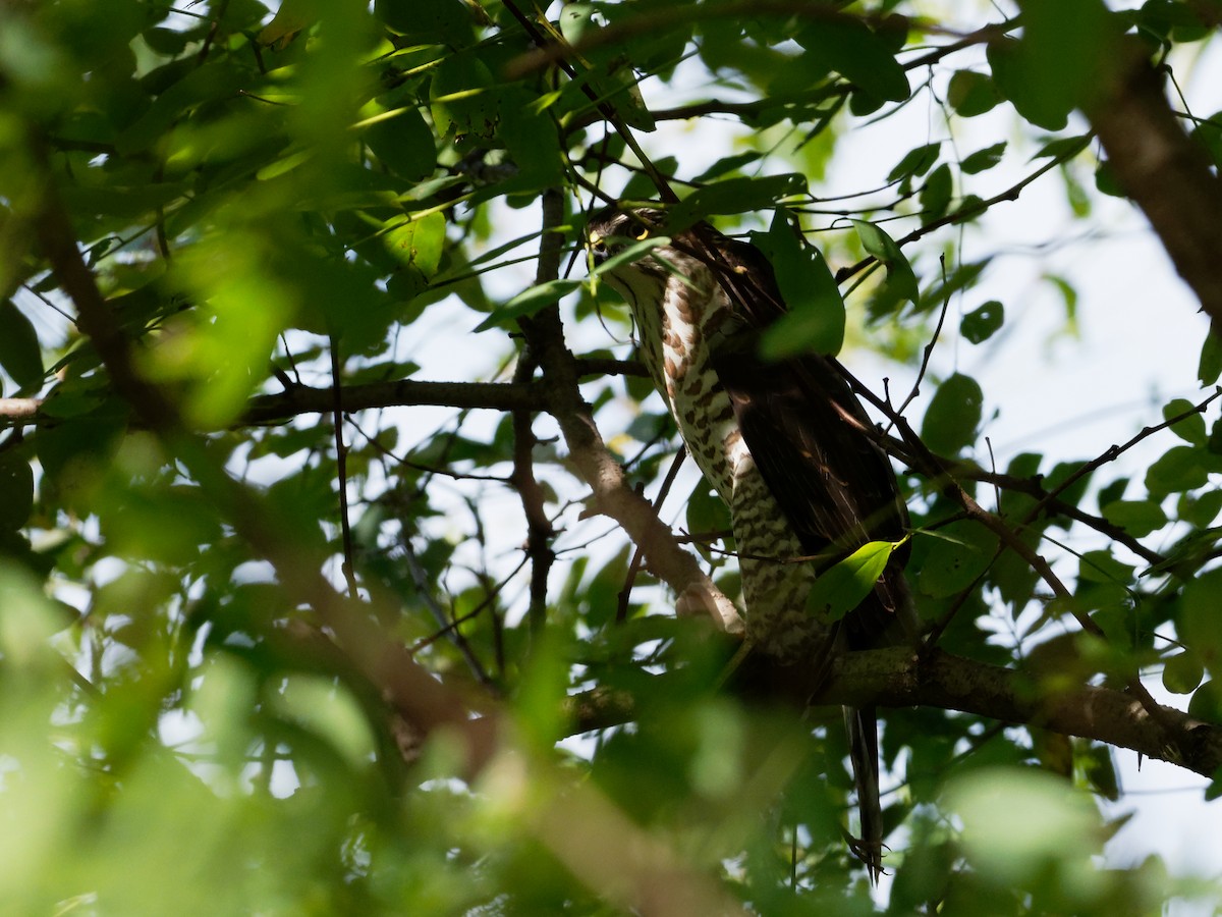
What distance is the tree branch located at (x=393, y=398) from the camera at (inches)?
Depth: 43.2 in.
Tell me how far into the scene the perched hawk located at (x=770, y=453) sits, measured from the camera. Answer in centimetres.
Roughly 114.4 cm from the viewpoint.
